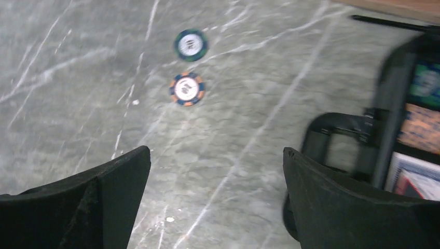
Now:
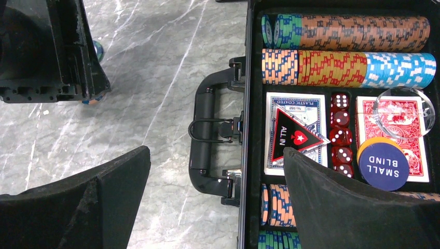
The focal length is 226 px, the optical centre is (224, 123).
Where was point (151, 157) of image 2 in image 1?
[242, 182]
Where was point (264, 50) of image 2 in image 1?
[410, 107]
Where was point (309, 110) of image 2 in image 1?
[438, 186]
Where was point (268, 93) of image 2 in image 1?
[397, 154]
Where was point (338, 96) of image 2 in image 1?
out of view
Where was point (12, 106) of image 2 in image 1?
[101, 86]
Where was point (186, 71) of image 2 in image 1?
[298, 95]
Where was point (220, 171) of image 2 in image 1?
hidden
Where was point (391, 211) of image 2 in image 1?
on the gripper
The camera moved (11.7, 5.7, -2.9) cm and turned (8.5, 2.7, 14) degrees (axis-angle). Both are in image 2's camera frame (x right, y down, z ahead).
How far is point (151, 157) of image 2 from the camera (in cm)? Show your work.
Match in image 1: (242, 182)
Lens distortion: small
Corrected for the turn = (242, 182) rotated by (-8.5, -2.7, -14) degrees = (251, 214)
Parallax in x = 251 - 151 = 100 px
Pixels from centre = 251 - 224 = 27 px
Depth = (focal length · move right - pixels from centre · move ahead) / parallax = (226 · 11.7 - 27 · (-2.9)) / 100 = (2644.2 - (-78.3)) / 100 = 2722.5 / 100 = 27.2 cm
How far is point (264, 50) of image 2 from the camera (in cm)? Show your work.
Match in image 1: (410, 107)
Lens distortion: small
Corrected for the turn = (410, 107) rotated by (-8.5, -2.7, -14) degrees = (386, 99)
Parallax in x = 386 - 264 = 122 px
Pixels from centre = 386 - 224 = 162 px
Depth = (focal length · move right - pixels from centre · move ahead) / parallax = (226 · 11.7 - 162 · (-2.9)) / 122 = (2644.2 - (-469.8)) / 122 = 3114 / 122 = 25.5 cm
